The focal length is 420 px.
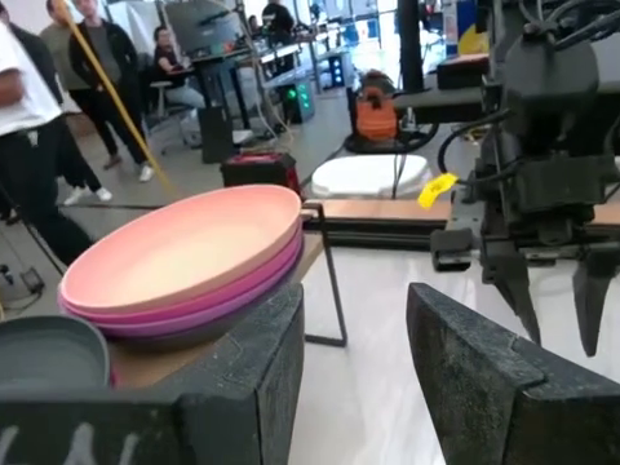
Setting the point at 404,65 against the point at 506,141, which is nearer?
the point at 506,141

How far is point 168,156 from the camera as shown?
436.8 cm

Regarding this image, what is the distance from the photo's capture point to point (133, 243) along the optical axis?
0.384 metres

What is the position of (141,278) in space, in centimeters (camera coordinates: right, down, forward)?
(-14.0, 3.8, 35.0)

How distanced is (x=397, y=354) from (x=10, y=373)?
34.8 cm

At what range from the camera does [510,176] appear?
31.1cm

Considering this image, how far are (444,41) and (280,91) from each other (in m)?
3.663

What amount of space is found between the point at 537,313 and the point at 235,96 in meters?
4.170

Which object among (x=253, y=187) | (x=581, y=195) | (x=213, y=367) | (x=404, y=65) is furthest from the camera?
(x=404, y=65)

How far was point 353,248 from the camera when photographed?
668mm

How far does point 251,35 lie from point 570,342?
13.858ft

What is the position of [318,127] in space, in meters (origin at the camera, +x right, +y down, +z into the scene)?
(0.086, -1.056, 4.208)

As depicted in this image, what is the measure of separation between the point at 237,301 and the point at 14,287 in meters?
2.980

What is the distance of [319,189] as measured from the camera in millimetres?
1550

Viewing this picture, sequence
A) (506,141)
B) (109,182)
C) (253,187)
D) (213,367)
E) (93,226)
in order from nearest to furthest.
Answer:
1. (213,367)
2. (506,141)
3. (253,187)
4. (93,226)
5. (109,182)

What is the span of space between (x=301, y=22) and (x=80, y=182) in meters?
2.748

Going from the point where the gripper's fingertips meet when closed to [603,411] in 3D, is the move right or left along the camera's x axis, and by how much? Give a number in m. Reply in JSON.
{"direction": "right", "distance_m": 0.017}

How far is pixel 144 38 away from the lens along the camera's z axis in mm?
4688

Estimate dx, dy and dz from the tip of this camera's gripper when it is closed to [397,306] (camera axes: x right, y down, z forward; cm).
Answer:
(9.8, 7.4, 41.8)

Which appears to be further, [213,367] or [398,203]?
[398,203]

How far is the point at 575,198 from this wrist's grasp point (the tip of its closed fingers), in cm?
24.2

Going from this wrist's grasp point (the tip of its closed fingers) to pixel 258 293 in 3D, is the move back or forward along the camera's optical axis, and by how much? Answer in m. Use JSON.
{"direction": "forward", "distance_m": 0.179}

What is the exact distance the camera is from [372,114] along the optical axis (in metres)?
3.322

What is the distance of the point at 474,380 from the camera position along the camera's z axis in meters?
0.069

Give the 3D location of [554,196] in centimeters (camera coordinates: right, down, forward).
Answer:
(16.8, -2.4, 28.2)

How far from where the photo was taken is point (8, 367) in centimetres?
28.2
